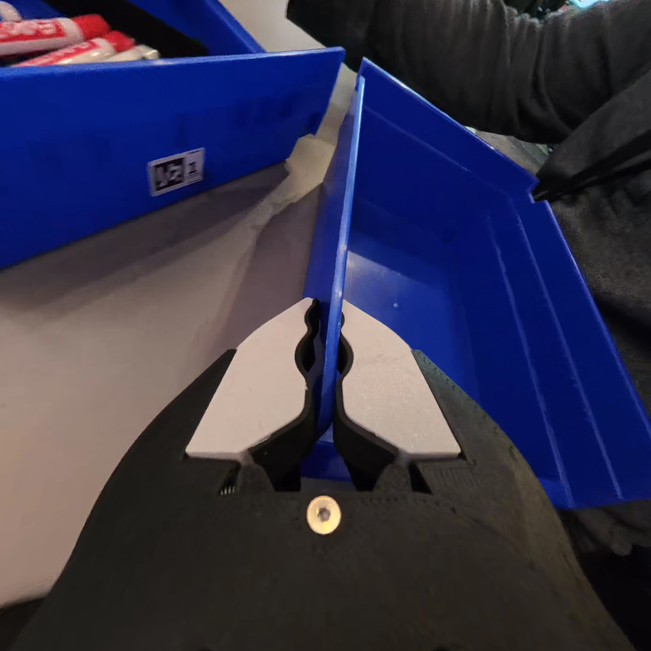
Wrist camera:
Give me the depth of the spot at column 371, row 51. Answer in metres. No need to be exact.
0.33 m
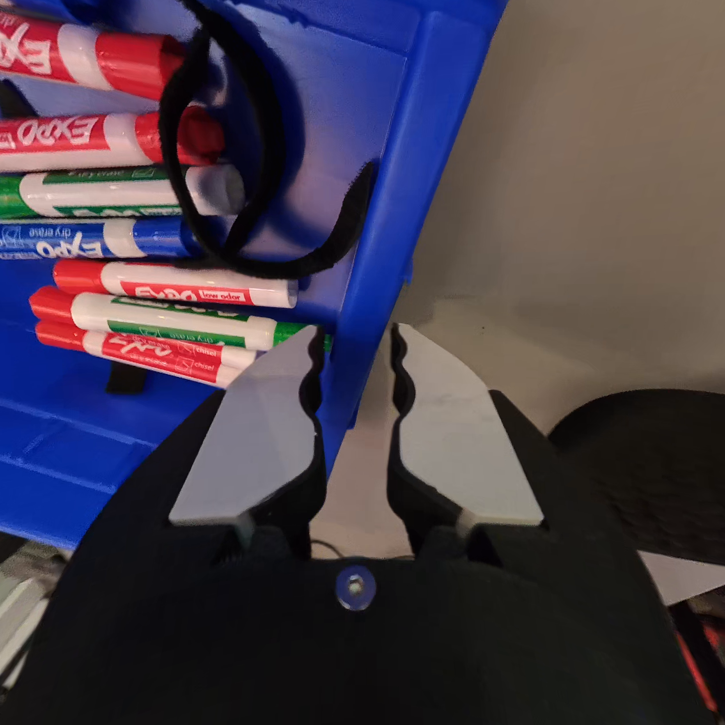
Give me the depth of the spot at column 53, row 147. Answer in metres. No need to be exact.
0.12 m
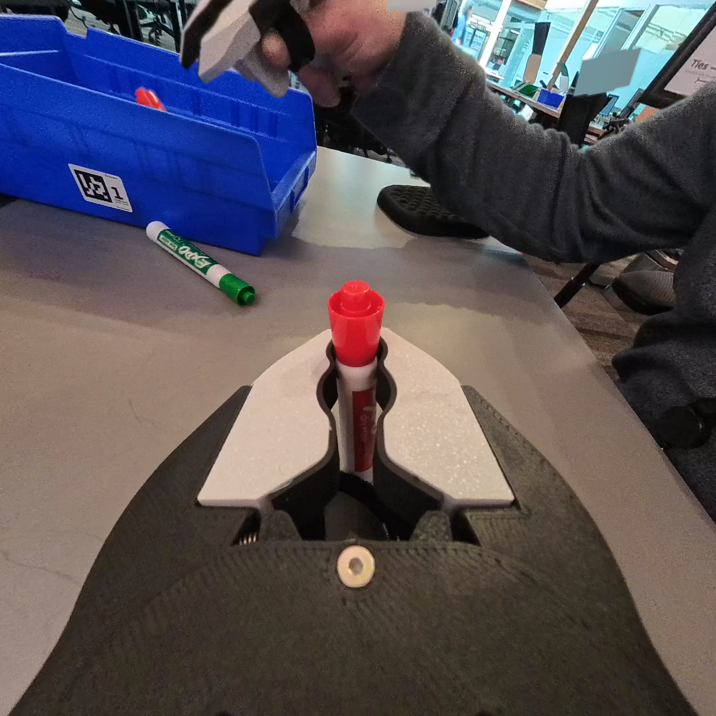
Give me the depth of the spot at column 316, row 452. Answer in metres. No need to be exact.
0.07 m
